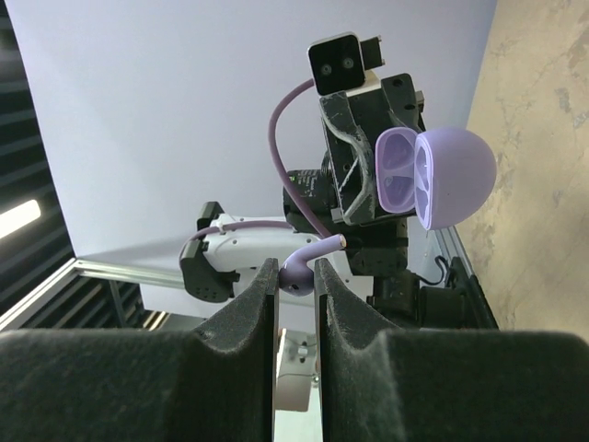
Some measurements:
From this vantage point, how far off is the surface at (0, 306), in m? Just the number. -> 1.899
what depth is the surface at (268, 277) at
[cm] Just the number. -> 11.8
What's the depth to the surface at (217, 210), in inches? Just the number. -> 19.0
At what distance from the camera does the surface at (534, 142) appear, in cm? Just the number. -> 39.2
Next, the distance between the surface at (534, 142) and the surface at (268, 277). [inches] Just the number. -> 15.7
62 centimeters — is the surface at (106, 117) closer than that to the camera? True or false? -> false
